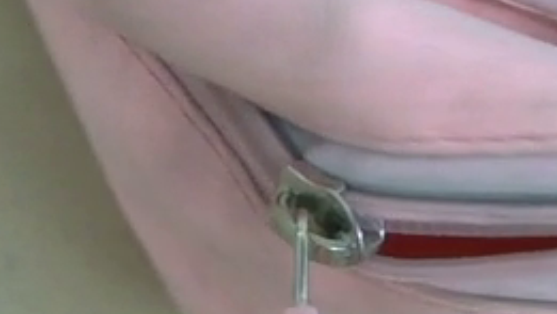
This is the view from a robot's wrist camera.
- I'd like the distance from the camera to the bag. Roughly is fine.
- 9 centimetres, roughly.
